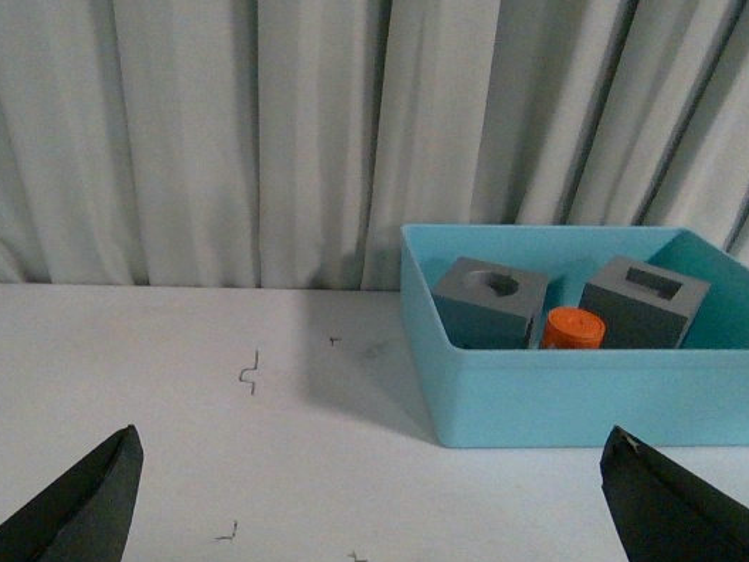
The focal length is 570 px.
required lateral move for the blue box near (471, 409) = Right
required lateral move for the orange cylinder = Right
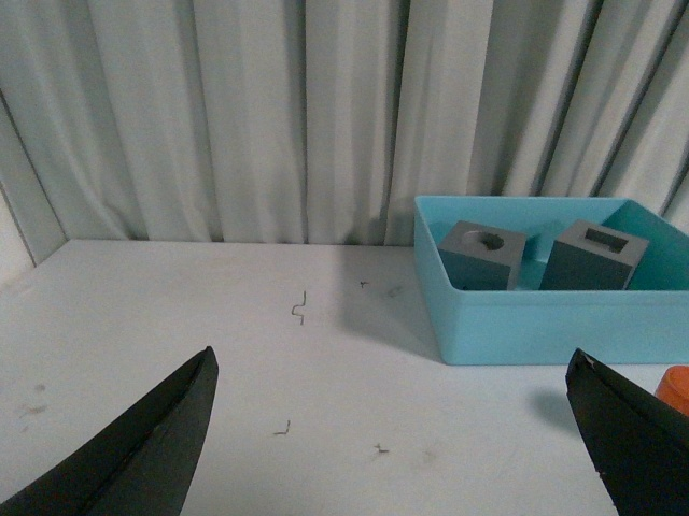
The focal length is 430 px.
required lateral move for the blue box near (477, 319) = Right
